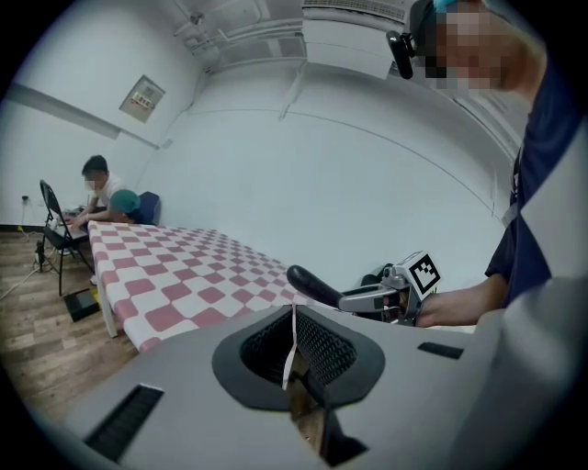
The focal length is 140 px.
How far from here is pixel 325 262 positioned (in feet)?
3.50

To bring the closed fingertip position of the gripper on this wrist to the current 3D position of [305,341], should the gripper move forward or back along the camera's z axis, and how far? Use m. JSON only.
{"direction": "back", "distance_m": 0.027}

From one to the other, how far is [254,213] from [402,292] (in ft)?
3.78

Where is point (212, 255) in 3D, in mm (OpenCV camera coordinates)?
(-447, 117, 705)

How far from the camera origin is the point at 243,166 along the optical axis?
1210 mm

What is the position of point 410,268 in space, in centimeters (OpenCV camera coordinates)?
(18.9, 5.5, 18.1)

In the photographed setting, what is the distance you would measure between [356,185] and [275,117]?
1.07m

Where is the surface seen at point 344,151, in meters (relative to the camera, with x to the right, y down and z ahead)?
(0.446, -0.720, 1.040)

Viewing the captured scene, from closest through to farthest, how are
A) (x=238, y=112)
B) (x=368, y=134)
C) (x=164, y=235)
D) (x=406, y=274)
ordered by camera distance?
(x=406, y=274), (x=164, y=235), (x=368, y=134), (x=238, y=112)

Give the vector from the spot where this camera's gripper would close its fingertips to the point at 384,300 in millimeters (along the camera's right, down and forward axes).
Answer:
(148, 59, 88)

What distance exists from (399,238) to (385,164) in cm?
62.9

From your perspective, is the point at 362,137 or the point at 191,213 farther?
the point at 191,213

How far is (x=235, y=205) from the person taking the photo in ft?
3.99

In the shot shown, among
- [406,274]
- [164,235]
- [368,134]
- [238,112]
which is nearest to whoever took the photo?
[406,274]

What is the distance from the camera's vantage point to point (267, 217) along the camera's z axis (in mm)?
1156

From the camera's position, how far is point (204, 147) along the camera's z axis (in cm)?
132.0

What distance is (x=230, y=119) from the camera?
1.27 meters

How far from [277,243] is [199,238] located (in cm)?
59.7

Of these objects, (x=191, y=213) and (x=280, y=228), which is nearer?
(x=280, y=228)

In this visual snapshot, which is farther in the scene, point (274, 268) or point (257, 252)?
point (257, 252)

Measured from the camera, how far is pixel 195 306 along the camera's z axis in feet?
1.05

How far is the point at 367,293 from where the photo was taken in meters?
0.22

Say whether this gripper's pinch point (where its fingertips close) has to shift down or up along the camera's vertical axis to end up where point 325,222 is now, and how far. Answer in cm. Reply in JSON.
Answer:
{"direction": "up", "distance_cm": 14.9}

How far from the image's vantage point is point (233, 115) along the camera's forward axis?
4.143 feet

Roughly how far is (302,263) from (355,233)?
48.0 cm

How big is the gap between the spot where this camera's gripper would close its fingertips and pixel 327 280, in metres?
1.04

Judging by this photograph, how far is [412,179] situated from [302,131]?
1067 mm
